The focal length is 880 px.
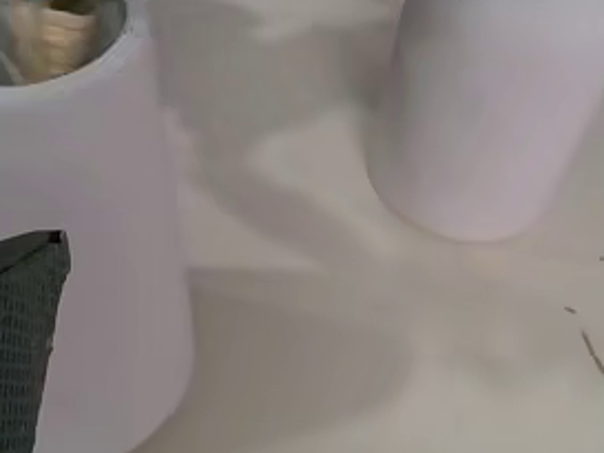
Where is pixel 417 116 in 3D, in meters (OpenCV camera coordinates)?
(0.042, -0.041, 0.319)

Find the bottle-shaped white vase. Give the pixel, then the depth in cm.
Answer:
(507, 69), 28.5 cm

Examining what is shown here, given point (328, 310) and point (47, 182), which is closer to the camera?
point (47, 182)

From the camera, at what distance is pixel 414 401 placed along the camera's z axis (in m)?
0.298

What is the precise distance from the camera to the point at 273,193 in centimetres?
35.1

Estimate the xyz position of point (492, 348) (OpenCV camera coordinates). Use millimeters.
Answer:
(68, 43, 316)

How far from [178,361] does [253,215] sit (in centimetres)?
9.8

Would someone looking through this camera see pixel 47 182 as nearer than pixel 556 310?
Yes

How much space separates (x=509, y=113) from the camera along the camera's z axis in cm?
29.6

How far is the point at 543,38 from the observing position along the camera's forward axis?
276 millimetres

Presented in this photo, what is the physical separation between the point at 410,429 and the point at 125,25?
16.5cm

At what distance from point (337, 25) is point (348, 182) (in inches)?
4.01

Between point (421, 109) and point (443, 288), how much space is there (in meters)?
0.068

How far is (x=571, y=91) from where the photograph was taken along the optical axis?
11.44 inches

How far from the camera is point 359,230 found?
0.343m

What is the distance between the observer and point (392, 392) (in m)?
0.299

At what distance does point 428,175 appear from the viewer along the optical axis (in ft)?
1.080
